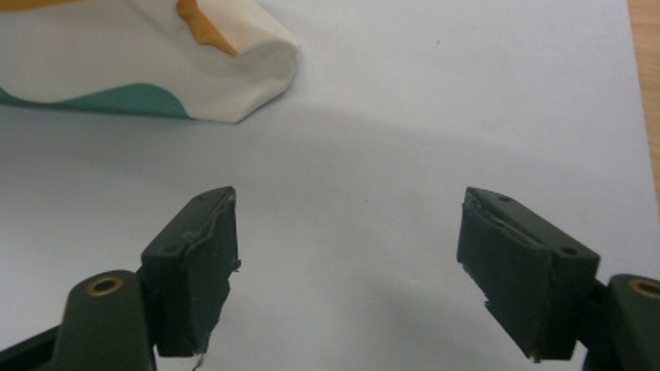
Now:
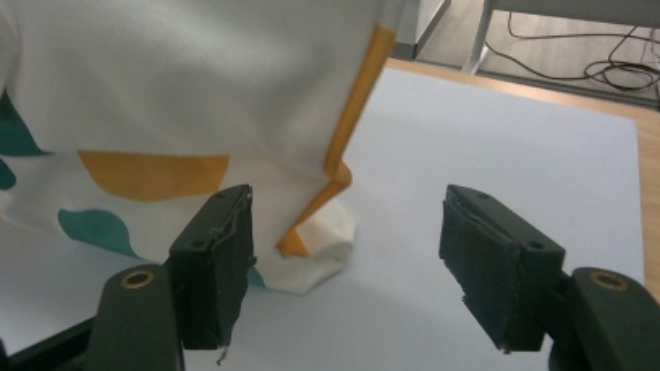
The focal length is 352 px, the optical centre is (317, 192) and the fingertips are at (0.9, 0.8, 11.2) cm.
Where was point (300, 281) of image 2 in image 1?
[231, 104]
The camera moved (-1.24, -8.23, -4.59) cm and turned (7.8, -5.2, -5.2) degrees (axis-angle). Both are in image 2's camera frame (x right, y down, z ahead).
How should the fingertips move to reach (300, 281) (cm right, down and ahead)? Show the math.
Match in image 1: (231, 104)
Lens distortion: small
Corrected for the turn = (231, 104) rotated by (-7.8, 5.2, 5.2) degrees = (272, 149)
Disparity in y = 149 - 281 = -132 px
Pixels from centre = 149 - 192 = -43 px
Depth = (focal length × move down - pixels from centre × move ahead) / disparity = (352 × (-8.23) - (-43) × (-4.59)) / (-132) = (-2896.96 - 197.37) / (-132) = -3094.33 / (-132) = 23.4 cm
Right of the camera = (x - centre x) × depth / focal length = (300 - 317) × 23.4 / 352 = -1.1 cm
Down from the camera = (y - centre y) × depth / focal length = (281 - 192) × 23.4 / 352 = 5.9 cm
From the fingertips = (right, down, depth) - fingertips = (-1.1, 5.9, 23.4) - (0.9, 0.8, 11.2) = (-2.0, 5.1, 12.2) cm
Between the fingers? no
